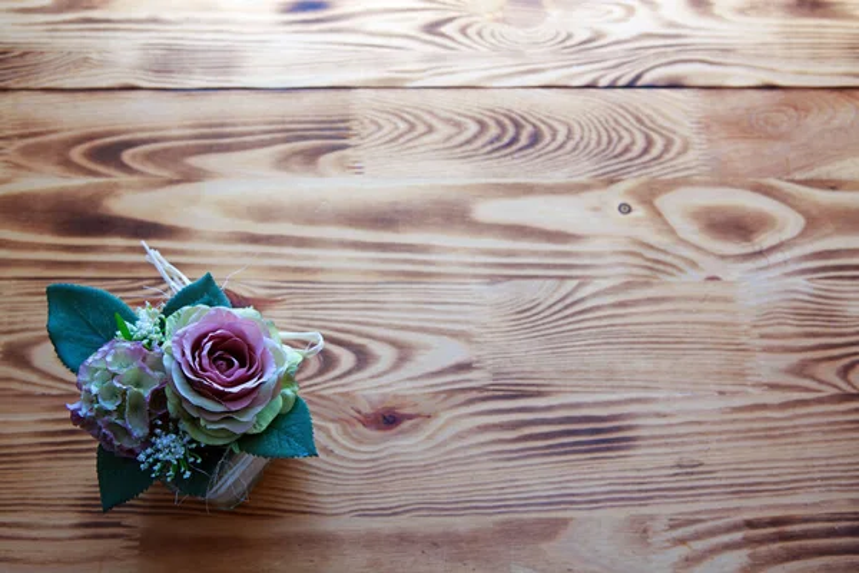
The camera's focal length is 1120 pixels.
(1) i need the depth for the pink rose bloom located at (226,373)
Solution: The depth is 20.0 inches.
(2) Depth reading at the green leaf located at (82,321)?
Solution: The green leaf located at (82,321) sits about 21.8 inches away.
(3) Calculate the distance from pixel (811,291) to the pink rose bloom located at (226,373).
Solution: I get 14.6 inches.
(4) Checking: how far is the flower bouquet located at (182,387) from my camera right now?
Solution: 19.8 inches from the camera.
(5) What's the distance between the cluster of tiny white flowers located at (169,454) and the purple hydrangea located at (120,396)?
Solution: Best guess: 1.5 inches.
